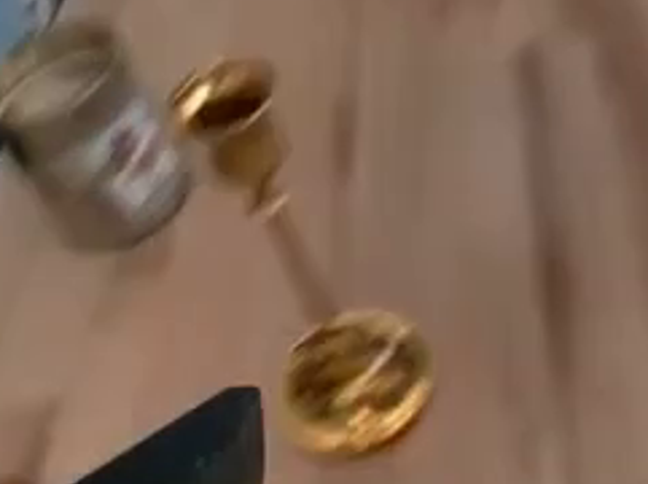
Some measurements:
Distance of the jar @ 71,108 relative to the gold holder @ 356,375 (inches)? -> A straight line from the gold holder @ 356,375 to the jar @ 71,108 would be 7.0 inches long.
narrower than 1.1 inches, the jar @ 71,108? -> No
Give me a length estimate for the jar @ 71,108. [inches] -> A ruler laid along the jar @ 71,108 would read about 4.5 inches.
